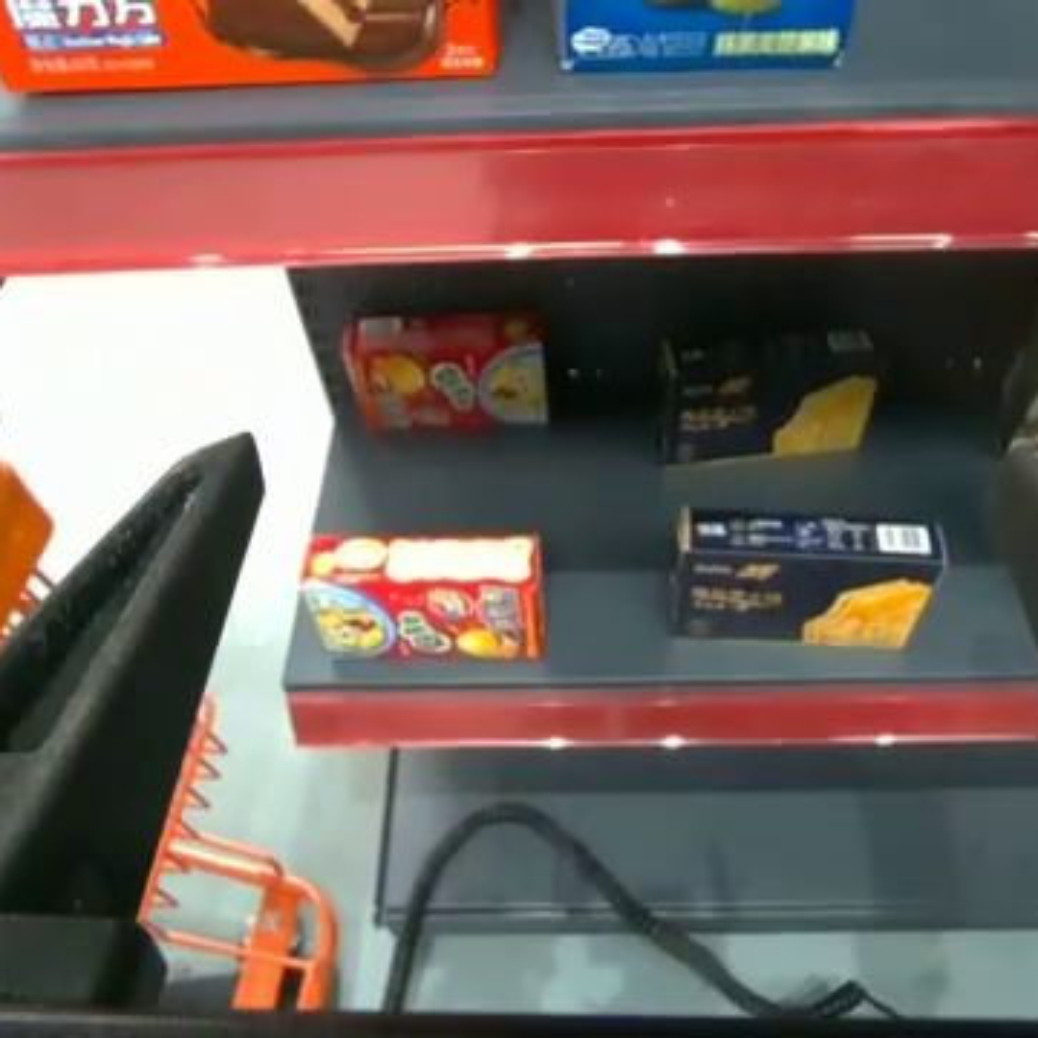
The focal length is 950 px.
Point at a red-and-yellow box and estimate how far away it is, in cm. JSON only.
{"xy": [413, 595], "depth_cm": 60.1}
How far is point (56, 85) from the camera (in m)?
0.319
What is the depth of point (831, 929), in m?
0.939
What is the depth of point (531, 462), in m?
0.754
